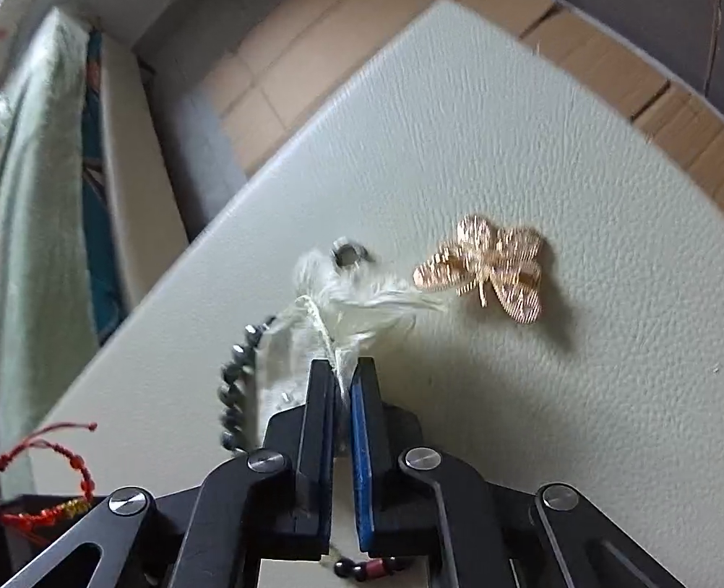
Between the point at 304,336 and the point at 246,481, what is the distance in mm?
84

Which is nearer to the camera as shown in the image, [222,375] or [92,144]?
[222,375]

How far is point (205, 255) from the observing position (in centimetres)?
20.8

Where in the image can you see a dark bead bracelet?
[233,392]

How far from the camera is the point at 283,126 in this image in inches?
34.08

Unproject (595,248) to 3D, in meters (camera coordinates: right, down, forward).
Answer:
(0.069, -0.012, 0.118)

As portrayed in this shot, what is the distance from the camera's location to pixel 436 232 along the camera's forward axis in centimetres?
14.8

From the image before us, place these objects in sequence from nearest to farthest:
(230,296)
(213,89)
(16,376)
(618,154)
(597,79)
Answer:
(618,154) → (230,296) → (16,376) → (597,79) → (213,89)

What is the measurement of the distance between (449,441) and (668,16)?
61.1 cm

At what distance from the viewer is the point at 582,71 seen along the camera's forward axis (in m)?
0.560

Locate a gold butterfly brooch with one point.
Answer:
(496,269)

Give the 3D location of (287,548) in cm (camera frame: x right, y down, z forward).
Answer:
(-1.2, 4.5, 6.9)

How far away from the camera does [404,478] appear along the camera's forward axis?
0.257 ft

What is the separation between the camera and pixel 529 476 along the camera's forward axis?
0.116 m

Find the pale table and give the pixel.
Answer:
(619,414)

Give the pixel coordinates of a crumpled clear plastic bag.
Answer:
[352, 298]

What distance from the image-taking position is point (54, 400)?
1.140 ft

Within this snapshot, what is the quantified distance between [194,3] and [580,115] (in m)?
1.614

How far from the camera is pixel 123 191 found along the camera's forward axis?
68.3 centimetres

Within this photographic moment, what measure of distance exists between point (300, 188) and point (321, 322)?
0.070m

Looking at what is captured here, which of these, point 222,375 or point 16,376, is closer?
point 222,375
